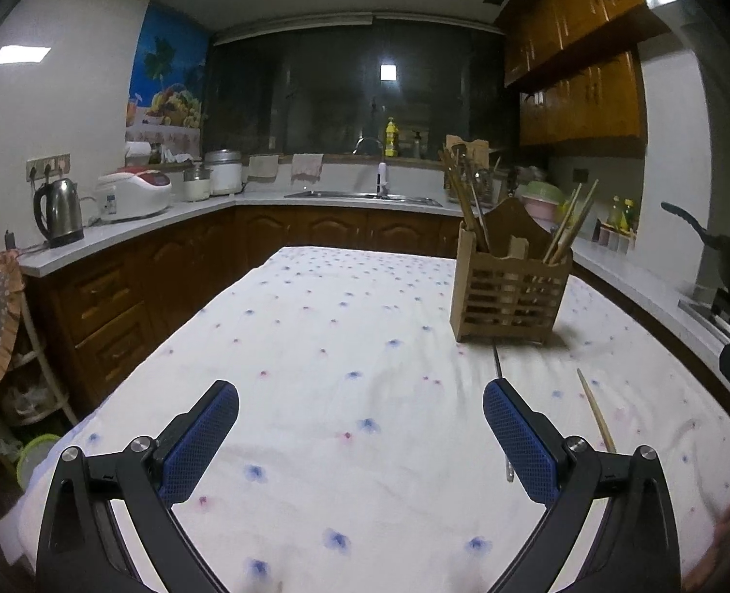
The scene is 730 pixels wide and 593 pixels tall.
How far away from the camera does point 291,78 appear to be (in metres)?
1.745

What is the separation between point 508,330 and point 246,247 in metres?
1.445

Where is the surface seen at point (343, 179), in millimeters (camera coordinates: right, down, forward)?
(-136, -759, 1836)

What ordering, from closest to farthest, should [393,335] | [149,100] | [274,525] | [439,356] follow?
1. [274,525]
2. [439,356]
3. [393,335]
4. [149,100]

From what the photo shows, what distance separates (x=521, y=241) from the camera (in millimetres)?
324

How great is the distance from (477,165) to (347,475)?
176.8 cm

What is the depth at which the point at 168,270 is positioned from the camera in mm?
989

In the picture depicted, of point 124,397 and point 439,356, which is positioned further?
point 439,356

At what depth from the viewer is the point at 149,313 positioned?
89.6cm

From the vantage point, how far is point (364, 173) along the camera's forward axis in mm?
1804

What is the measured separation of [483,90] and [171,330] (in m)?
2.368

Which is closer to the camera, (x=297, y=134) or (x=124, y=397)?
(x=124, y=397)

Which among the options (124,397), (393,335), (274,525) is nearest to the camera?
(274,525)

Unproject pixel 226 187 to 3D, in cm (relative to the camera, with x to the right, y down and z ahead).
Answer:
(-85.1, -67.2, 161.0)

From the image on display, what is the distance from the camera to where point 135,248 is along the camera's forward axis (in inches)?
31.23

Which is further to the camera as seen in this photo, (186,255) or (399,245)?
(399,245)

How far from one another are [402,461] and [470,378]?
133mm

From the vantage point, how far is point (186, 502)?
0.450ft

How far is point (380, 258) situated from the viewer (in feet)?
2.200

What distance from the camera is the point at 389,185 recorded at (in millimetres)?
1800

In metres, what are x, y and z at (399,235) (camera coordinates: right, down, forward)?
(0.165, -0.293, 1.405)

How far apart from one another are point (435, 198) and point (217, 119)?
71.26 inches

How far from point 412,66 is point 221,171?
1498 millimetres
